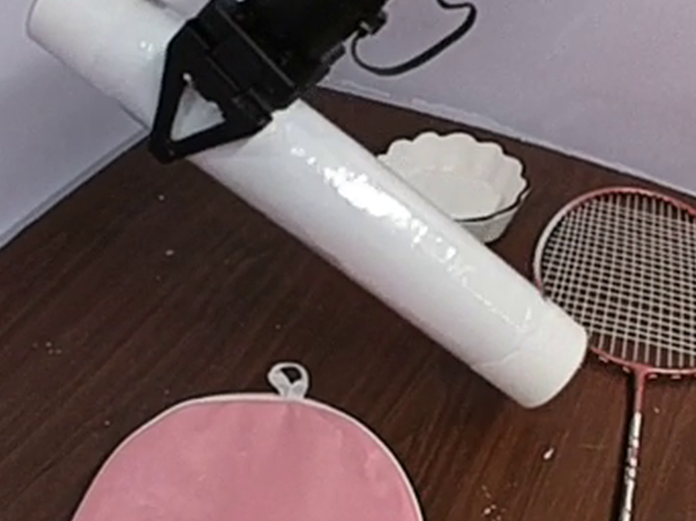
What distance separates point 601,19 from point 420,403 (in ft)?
1.50

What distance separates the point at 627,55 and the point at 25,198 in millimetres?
648

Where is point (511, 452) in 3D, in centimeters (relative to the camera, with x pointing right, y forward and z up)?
(10.9, 43.4, -12.7)

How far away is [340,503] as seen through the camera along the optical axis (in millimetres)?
396

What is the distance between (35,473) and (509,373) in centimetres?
32.3

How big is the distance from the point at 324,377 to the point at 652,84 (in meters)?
0.47

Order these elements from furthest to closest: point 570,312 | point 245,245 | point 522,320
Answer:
1. point 245,245
2. point 570,312
3. point 522,320

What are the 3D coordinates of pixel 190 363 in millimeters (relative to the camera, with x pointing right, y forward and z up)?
(-117, 497, -76)

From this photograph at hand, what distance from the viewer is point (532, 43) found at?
28.20 inches

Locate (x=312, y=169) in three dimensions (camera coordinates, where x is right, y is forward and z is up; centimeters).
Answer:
(-1.9, 36.2, 4.8)

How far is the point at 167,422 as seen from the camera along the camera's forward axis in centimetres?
42.8

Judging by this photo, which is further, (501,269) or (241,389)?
(241,389)

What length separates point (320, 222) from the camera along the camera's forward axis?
37.2 centimetres

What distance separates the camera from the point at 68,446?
0.44m

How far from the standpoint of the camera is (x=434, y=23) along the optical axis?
30.16 inches

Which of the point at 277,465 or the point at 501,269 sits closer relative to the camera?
the point at 501,269

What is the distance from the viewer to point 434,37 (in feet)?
2.54

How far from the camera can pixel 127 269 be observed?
1.894 ft

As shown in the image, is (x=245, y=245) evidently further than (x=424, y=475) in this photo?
Yes

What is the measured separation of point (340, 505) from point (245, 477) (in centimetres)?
6.4

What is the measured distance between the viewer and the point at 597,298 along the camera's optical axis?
1.755 ft

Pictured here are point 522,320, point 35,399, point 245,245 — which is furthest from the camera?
point 245,245

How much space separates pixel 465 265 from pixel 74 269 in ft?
1.21
